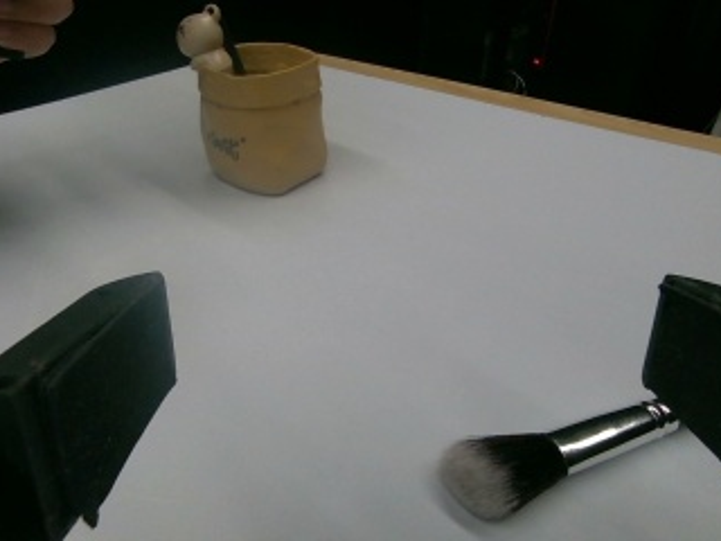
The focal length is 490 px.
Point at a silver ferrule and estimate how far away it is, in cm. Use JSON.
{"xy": [609, 433], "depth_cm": 15.5}
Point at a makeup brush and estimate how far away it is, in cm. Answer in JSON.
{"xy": [499, 469], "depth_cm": 14.3}
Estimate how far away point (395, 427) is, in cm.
17.6
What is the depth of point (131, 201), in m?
0.32
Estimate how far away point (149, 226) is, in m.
0.29
